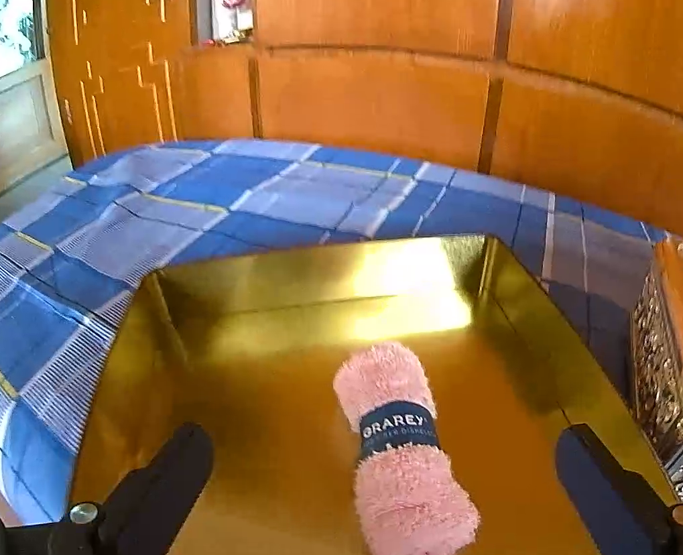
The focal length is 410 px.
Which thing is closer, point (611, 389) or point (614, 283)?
point (611, 389)

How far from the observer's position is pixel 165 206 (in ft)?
1.606

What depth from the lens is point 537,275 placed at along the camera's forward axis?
1.124 feet

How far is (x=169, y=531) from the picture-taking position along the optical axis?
0.077m

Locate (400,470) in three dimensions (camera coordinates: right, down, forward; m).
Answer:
(0.025, 0.086, 0.169)

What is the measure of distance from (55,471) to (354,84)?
582mm

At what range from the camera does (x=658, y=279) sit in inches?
8.40

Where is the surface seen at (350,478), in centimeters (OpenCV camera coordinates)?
(0.3, 11.0, 20.8)

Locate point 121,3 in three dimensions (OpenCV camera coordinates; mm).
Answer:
(-788, -957, 1046)

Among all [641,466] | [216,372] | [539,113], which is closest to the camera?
[641,466]

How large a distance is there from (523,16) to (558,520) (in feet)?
1.739

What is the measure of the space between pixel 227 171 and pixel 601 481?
0.581 meters

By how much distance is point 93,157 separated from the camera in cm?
152.7

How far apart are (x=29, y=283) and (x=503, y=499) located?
0.491 m

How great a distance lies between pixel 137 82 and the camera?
1.204 metres

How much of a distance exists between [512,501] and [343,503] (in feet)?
0.304

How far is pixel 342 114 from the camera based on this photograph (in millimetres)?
599

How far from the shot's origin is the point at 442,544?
149mm

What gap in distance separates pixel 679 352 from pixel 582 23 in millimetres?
432

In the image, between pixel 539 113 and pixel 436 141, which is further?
pixel 436 141

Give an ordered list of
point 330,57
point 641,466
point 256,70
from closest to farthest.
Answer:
point 641,466, point 330,57, point 256,70

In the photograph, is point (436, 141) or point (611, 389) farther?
point (436, 141)

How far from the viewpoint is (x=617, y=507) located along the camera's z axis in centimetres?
6.1
